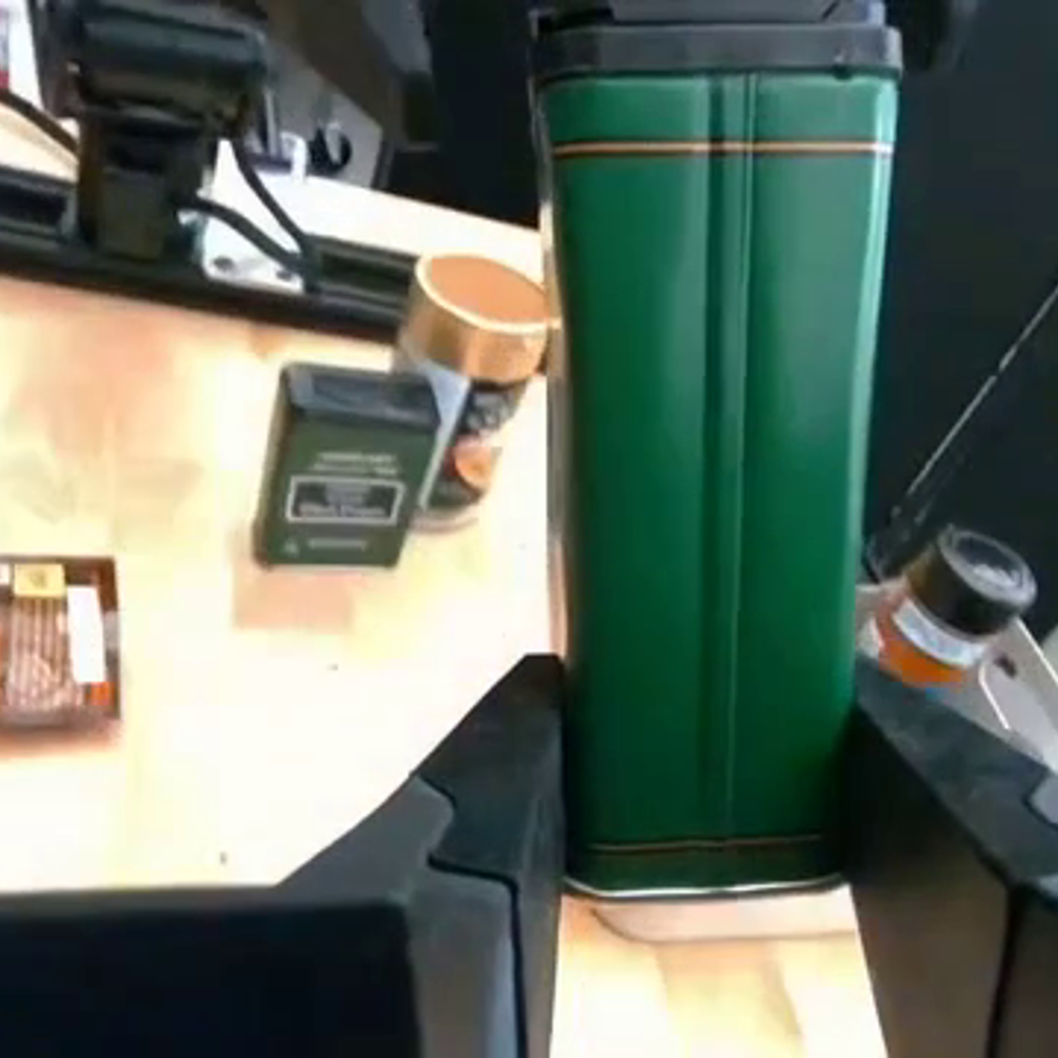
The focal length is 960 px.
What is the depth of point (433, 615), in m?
0.396
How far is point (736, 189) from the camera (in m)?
0.079
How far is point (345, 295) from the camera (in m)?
0.512
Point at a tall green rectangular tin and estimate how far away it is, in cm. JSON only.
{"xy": [715, 442], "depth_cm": 8.3}
